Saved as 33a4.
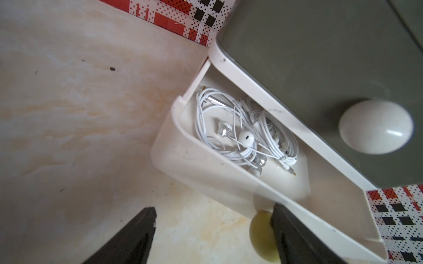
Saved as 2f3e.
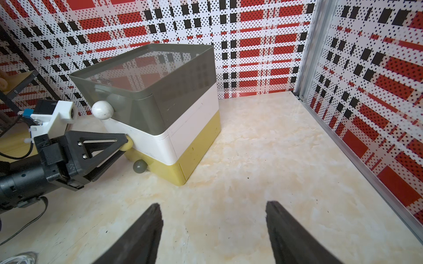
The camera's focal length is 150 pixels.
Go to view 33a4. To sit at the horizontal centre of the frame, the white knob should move left.
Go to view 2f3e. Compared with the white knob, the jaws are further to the right in the image.
